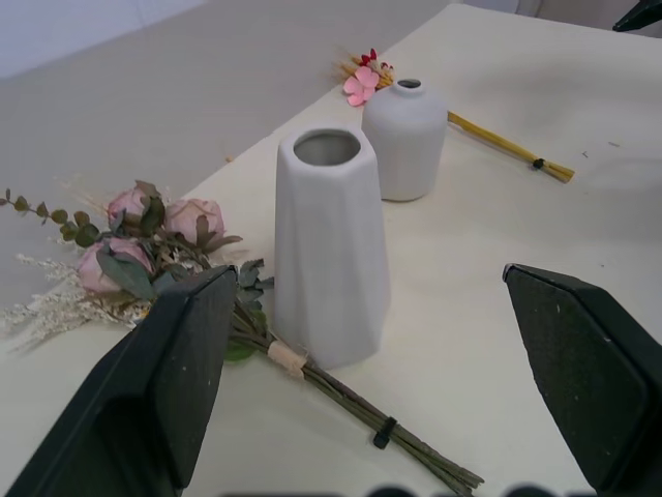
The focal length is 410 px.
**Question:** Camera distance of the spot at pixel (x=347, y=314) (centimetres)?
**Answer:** about 22.5 centimetres

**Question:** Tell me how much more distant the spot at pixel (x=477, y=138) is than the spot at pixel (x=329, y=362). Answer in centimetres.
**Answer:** about 18.3 centimetres

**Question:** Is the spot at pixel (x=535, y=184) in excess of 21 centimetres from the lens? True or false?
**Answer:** true

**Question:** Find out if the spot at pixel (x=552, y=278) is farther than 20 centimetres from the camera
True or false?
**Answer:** false

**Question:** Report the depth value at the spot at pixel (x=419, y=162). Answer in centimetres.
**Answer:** about 33.6 centimetres

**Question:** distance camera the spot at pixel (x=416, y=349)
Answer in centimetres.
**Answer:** about 26.7 centimetres

